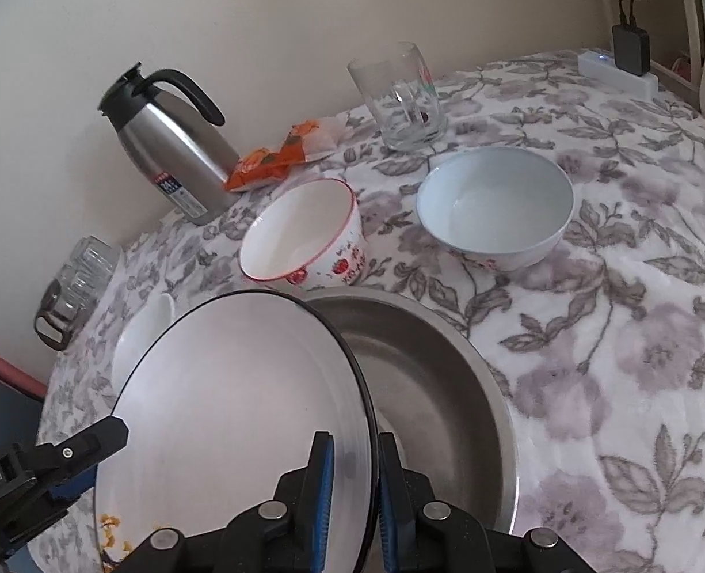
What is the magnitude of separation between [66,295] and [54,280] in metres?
0.065

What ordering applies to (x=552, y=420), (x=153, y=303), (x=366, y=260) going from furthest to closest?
(x=153, y=303) → (x=366, y=260) → (x=552, y=420)

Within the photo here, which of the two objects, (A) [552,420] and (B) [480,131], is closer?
(A) [552,420]

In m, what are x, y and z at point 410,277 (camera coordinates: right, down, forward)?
(0.046, -0.008, 0.283)

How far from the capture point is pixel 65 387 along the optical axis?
511 millimetres

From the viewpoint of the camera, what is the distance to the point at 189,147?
0.438 meters

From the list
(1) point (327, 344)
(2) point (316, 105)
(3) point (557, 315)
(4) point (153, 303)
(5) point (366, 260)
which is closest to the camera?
(1) point (327, 344)

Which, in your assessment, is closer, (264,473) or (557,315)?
(264,473)

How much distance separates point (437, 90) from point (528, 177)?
29.8cm

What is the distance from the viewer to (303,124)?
467mm

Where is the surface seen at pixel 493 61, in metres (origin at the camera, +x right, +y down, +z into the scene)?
(0.230, -0.389, 0.473)

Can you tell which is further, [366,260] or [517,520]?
[366,260]

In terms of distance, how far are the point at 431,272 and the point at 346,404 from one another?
0.175 metres

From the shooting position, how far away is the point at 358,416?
116mm

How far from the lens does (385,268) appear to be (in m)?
0.300

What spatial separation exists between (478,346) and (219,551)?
205 mm

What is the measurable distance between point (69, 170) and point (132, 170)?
0.159 metres

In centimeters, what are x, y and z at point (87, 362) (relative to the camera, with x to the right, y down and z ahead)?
(-47.9, 11.4, 49.8)

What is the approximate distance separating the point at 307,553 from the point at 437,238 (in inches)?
7.75

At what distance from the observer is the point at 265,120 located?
1.823 ft

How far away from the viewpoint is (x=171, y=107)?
0.407m

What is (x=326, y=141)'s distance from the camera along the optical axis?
1.441 feet

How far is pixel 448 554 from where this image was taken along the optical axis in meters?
0.054
